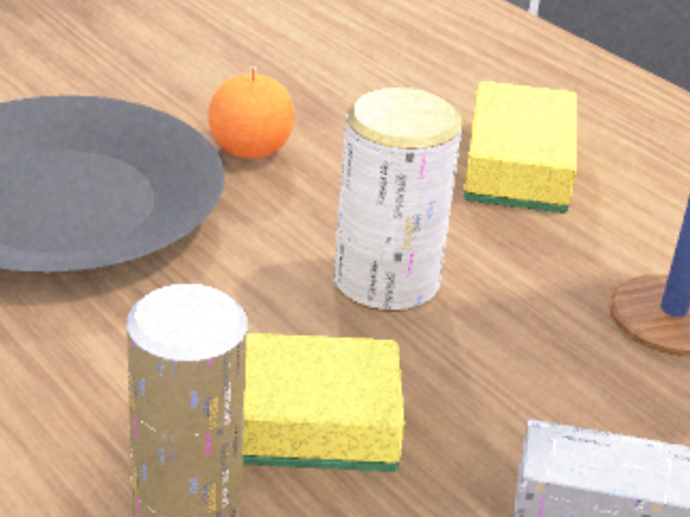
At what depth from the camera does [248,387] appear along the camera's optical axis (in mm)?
694

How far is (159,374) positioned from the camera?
567mm

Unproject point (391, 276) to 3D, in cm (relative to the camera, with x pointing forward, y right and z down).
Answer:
(79.3, 2.7, 1.1)

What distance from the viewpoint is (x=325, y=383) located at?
27.62 inches

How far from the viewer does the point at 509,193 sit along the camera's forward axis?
2.996 ft

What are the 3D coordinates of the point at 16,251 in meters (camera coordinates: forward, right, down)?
(0.827, -0.208, -0.005)

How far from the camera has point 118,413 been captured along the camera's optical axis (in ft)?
2.364

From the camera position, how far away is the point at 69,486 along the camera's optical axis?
2.208 feet

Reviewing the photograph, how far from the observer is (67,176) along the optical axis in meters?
0.906

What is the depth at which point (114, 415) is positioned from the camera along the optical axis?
71.9 centimetres

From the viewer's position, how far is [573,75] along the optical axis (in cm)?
108.6
